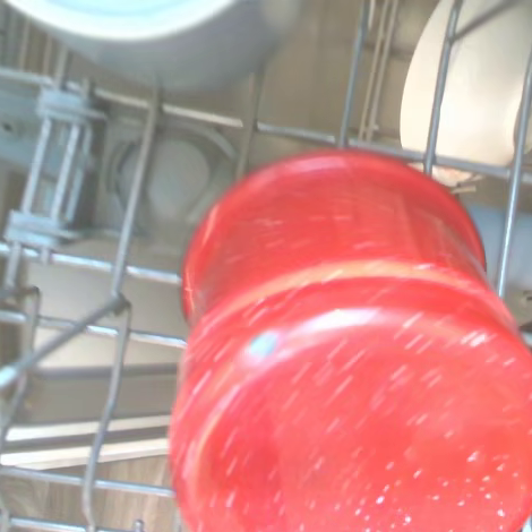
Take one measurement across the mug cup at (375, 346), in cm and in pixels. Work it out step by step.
True span: about 6.5 cm
Opposite edges: (187, 346), (528, 346)
Span in pixels = 528 - 187 = 341 px
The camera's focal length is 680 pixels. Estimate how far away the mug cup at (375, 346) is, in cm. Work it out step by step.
Depth = focal length * true span / span in pixels = 680 * 6.5 / 341 = 13.0 cm
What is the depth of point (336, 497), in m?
0.134
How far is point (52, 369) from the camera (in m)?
0.430
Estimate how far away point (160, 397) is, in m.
0.468
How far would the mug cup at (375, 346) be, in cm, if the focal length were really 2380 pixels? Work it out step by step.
Depth = focal length * true span / span in pixels = 2380 * 6.5 / 341 = 45.4 cm
